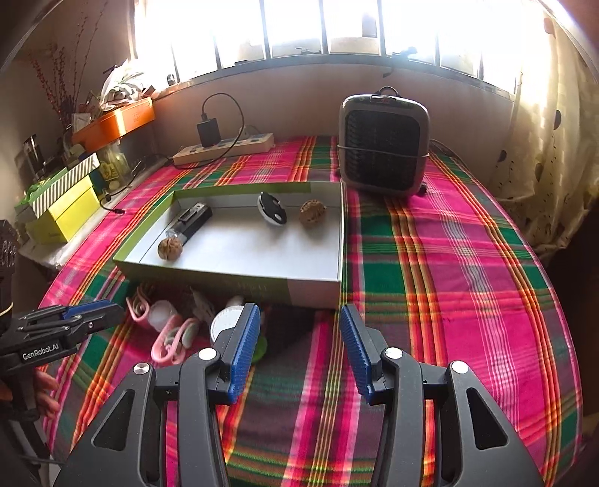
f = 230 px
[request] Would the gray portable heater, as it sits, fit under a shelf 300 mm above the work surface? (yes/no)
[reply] yes
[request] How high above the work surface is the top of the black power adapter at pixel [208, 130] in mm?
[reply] It reaches 94 mm.
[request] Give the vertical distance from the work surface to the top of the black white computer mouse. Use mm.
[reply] Its top is 35 mm up.
